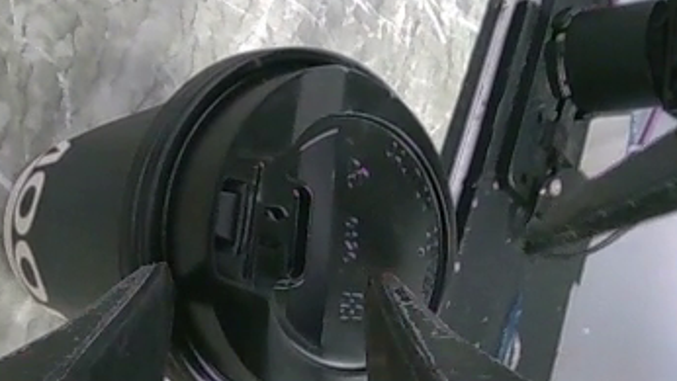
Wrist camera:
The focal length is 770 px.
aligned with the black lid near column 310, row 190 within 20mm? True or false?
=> true
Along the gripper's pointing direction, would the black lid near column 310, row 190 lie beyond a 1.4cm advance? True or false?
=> true
